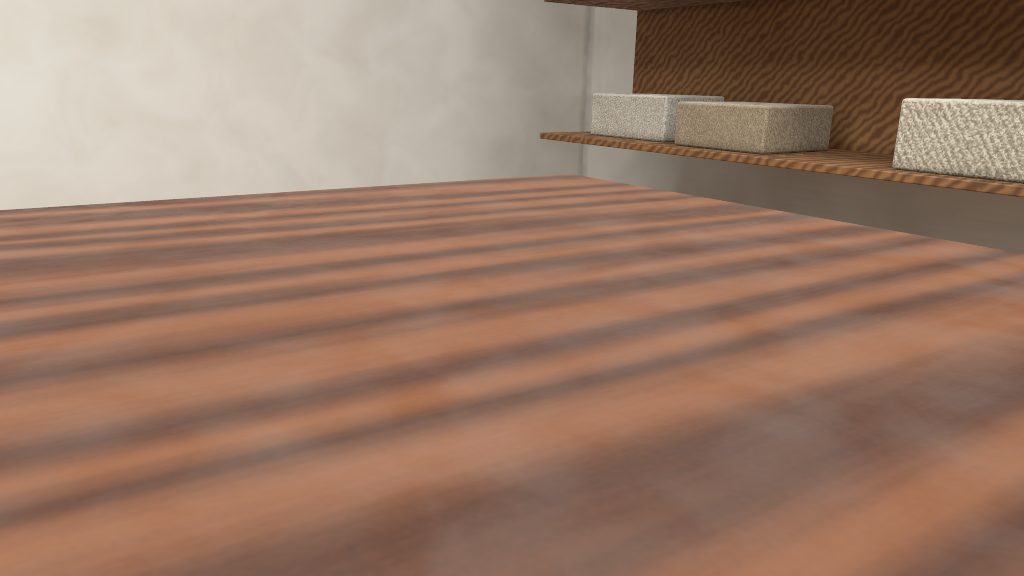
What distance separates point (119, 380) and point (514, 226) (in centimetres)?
29.9

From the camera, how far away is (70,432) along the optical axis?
0.652 ft

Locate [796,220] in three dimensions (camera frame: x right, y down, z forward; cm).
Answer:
(20.7, -4.9, 54.1)

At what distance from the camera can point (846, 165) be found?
2.461 m

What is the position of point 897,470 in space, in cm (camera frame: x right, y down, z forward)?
(9.8, 4.6, 18.8)

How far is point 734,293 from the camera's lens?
0.346m

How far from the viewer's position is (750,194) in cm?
423.1

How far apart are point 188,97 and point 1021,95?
3660 mm

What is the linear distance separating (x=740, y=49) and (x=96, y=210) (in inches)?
133.91

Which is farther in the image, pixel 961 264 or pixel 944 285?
pixel 961 264

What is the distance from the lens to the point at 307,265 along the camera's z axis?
38.1cm

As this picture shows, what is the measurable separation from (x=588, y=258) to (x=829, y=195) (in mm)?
3799

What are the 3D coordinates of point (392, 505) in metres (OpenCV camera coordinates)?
(-0.027, 0.049, 0.168)

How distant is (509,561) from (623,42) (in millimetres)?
5091

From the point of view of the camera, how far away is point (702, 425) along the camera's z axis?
8.30 inches

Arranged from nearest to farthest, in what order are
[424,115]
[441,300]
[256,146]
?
[441,300] → [256,146] → [424,115]

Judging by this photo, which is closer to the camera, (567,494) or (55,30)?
(567,494)

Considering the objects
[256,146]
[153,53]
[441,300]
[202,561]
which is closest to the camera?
[202,561]

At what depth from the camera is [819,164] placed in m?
2.503

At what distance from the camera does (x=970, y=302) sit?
0.340m

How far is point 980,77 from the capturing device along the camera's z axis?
264.2 cm

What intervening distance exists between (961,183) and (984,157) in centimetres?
9.5

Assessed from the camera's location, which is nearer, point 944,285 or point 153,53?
point 944,285
